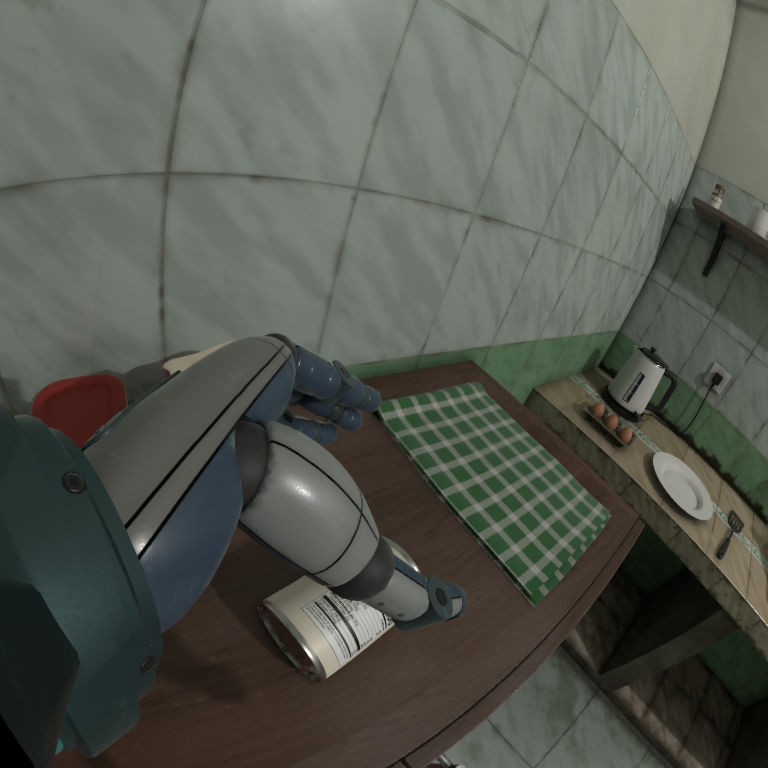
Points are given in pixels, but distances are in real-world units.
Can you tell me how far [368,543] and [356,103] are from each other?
385mm

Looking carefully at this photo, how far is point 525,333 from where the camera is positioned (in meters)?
0.801

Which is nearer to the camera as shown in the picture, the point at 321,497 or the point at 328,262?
the point at 321,497

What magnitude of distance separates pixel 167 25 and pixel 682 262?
1529mm

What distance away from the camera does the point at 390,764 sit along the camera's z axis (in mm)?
183

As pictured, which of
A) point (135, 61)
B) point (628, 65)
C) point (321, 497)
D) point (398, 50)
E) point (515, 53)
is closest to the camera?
point (321, 497)

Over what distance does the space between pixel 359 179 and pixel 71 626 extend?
0.421m

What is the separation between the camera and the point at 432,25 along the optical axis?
0.267 metres

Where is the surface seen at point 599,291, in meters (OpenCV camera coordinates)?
(0.615, -0.264, 0.921)

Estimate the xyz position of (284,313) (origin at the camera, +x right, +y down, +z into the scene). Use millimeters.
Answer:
(-117, -83, 422)

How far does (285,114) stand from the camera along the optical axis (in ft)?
0.899

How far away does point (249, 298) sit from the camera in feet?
1.256

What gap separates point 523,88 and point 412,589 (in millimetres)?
574

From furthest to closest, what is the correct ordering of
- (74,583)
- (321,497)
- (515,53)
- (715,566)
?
(715,566) → (515,53) → (321,497) → (74,583)

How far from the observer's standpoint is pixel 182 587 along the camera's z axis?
0.172 feet

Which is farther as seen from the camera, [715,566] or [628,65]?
[715,566]

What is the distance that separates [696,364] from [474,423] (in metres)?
1.122

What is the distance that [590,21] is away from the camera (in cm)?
32.5

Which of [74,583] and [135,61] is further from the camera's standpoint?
[135,61]

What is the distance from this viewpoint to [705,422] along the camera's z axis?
1.019 meters

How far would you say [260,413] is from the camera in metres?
0.091

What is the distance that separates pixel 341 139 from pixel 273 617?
0.429 metres

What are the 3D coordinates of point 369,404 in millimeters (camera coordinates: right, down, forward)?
(-8, 11, 195)
